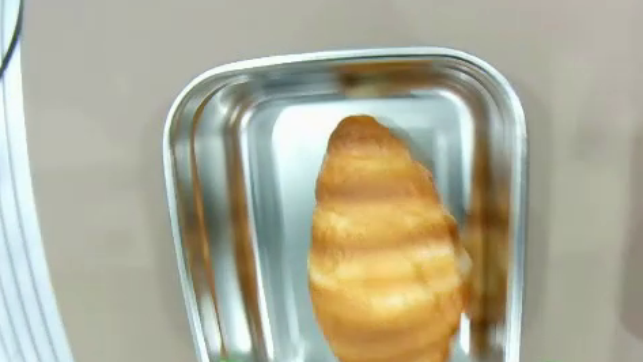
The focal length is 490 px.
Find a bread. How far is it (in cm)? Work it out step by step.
Location: (385, 287)
Opposite edges: (307, 266), (468, 284)
Size in the image = √((468 − 307)² + (284 − 266)²) = 162 px
Physical size ≈ 6.6 cm
Distance from the camera = focal length × physical size ÷ size in the image = 490 × 6.6 ÷ 162 = 20.0 cm
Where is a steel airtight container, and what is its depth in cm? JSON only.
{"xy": [214, 253], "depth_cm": 19.9}
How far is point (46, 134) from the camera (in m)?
0.222
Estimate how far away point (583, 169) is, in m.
0.213
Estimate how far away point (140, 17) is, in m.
0.203
